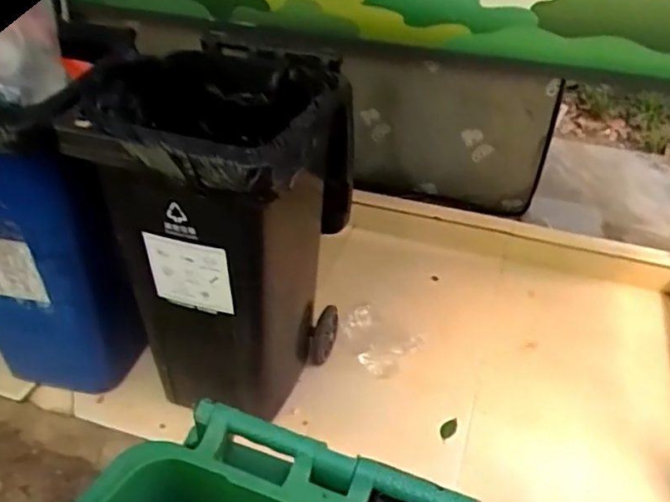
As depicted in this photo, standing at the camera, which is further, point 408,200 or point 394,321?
point 408,200

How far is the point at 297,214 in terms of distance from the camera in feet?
5.41

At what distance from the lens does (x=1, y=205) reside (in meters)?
1.32

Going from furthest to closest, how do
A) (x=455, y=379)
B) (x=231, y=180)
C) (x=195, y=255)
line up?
1. (x=455, y=379)
2. (x=195, y=255)
3. (x=231, y=180)

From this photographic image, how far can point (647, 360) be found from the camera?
1.99 metres

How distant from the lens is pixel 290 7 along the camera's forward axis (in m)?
1.97

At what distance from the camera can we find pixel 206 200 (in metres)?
1.19

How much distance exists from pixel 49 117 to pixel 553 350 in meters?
1.59

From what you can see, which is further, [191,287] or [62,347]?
[62,347]

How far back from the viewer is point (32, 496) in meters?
1.47

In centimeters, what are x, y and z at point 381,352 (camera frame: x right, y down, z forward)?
(13.4, 29.1, 178.9)

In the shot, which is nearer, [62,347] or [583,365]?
[62,347]

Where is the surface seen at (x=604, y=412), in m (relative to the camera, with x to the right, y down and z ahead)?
(0.800, 0.479, 1.843)

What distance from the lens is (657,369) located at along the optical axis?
1.97 m

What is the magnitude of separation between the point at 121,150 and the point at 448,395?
3.582 feet

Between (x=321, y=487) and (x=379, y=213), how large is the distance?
1659mm

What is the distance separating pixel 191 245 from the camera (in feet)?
4.19

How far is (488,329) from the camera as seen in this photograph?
2006mm

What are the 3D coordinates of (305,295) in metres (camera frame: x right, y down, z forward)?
(-0.083, 0.128, 1.786)

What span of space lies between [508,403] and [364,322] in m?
0.48

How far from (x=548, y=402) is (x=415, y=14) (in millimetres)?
1244

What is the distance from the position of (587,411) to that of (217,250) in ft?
4.06

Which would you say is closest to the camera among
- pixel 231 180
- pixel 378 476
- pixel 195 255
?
pixel 378 476
